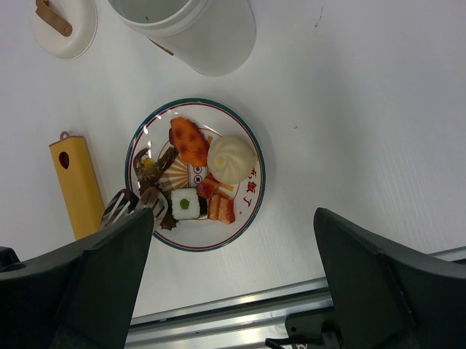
How far away from the viewer does the plate sit (mm)? Write numbers in words.
=> three hundred eighty millimetres
is the food located at <230, 158> thinner than 30 millimetres across
(Y/N)
=> N
How far is the lid located at <63, 25> from where the picture was taken (mm)? Write numbers in words.
=> four hundred seven millimetres
If I'm looking through this camera, how far away is the food located at <230, 158> (mm)? Write numbers in words.
=> three hundred thirty millimetres
